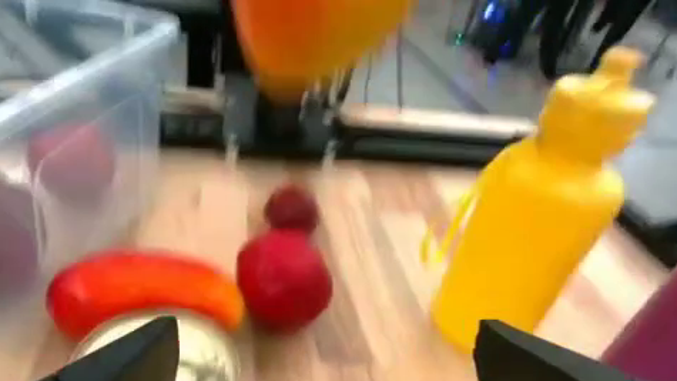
True or false: from the camera, it is false that the magenta bottle at (673, 348) is left of the yellow bottle at (543, 200)?
1: false 2: true
-> 2
If you swept your eyes up from the bottom edge of the picture, which of the yellow bottle at (543, 200) or the magenta bottle at (673, 348) would you come to first?
1: the yellow bottle 2: the magenta bottle
-> 2
Suppose the magenta bottle at (673, 348) was the goal and the gripper had been traveling to the left as the camera sees it. Has it stopped short or overshot?
1: stopped short 2: overshot
-> 2
Moving leftward in the image from the yellow bottle at (543, 200), is the gripper heading toward or away from the fruit at (284, 273)?
1: toward 2: away from
-> 1
Reading the image line by line, starting at the top like a page of text, which of the magenta bottle at (673, 348) or the yellow bottle at (543, 200) comes earlier?
1: the yellow bottle 2: the magenta bottle
-> 1
